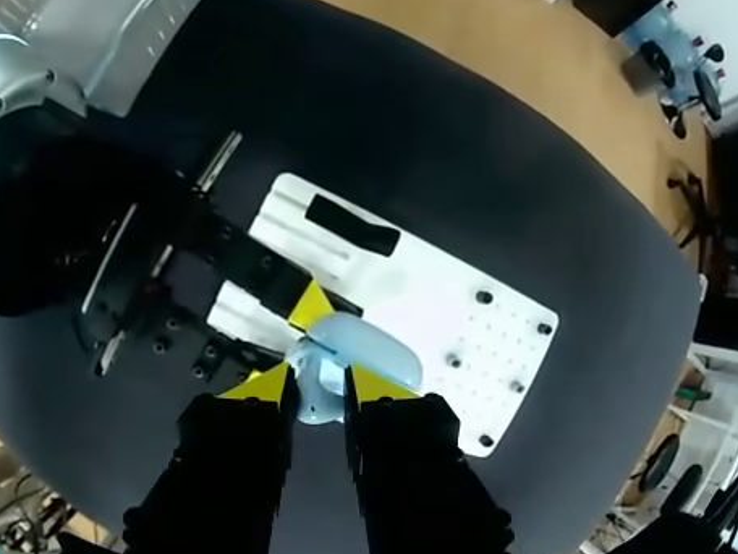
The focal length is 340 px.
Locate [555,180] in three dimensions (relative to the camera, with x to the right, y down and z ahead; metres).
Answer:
(0.194, -0.093, 0.304)

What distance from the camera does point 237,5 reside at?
24.1 centimetres

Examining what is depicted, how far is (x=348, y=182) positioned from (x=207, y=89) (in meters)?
0.15

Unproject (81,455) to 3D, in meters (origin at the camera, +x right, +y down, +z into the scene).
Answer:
(-0.296, 0.206, 0.232)

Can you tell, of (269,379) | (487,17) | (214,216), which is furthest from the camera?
(487,17)

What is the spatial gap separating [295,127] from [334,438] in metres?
0.27

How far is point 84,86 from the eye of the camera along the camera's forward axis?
0.16 meters

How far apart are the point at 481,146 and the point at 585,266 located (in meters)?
0.17

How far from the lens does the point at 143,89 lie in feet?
0.76

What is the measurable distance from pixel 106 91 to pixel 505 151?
0.36 meters

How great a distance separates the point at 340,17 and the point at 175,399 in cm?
38.7

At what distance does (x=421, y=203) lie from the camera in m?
0.28

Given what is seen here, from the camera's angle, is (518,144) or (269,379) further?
(518,144)

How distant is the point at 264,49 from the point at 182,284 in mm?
222

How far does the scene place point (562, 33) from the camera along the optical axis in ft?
3.70

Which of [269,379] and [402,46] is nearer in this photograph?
[269,379]

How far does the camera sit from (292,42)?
254 mm

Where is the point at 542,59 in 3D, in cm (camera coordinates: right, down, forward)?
(77.7, -89.4, 110.9)

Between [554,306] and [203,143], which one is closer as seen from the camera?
[203,143]

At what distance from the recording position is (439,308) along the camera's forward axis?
11.10 inches

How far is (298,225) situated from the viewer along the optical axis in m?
0.26

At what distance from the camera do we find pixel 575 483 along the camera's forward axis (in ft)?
1.10

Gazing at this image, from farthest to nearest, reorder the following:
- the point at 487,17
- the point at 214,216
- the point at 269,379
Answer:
the point at 487,17 → the point at 214,216 → the point at 269,379
